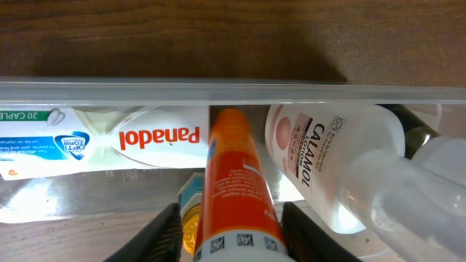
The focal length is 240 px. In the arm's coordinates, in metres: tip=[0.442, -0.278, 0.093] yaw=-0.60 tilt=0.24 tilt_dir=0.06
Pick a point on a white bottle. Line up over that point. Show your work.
White bottle: at (321, 135)
Where the gripper would land: (213, 152)
Gap right in the picture ≈ 0.047 m
Gap up in the picture ≈ 0.026 m
Picture right, in the arm's axes = (cos(yaw), sin(yaw)) = (cos(-0.60), sin(-0.60)) = (0.825, -0.565)
Picture up, in the arm's axes = (-sin(yaw), cos(yaw)) = (0.565, 0.825)
Move = gap right · picture right + gap up · picture up = 0.047 · (0.825, -0.565) + 0.026 · (0.565, 0.825) = (0.053, -0.005) m
New position = tip + move = (0.442, -0.278) + (0.053, -0.005) = (0.495, -0.283) m
Length of the move = √(0.053² + (-0.005)²) = 0.053 m
Lined up before the move (within 0.02 m)? 0.053 ≥ 0.02, so no
